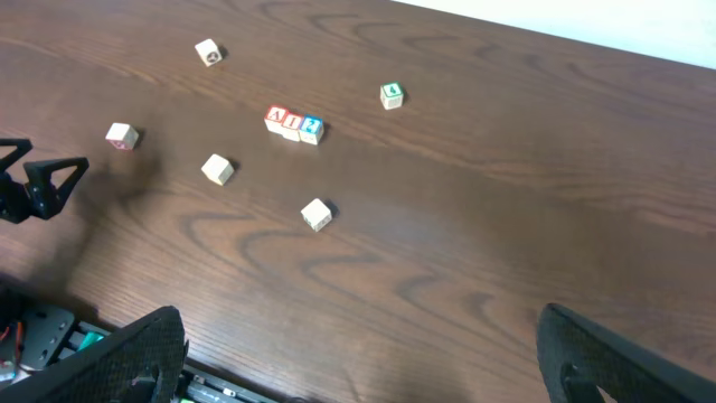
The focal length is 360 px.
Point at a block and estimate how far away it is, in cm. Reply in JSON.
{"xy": [217, 168], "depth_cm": 54.7}
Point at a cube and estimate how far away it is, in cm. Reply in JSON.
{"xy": [123, 136], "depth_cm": 57.3}
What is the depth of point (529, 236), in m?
0.522
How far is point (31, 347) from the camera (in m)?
0.440
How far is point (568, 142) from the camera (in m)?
0.589
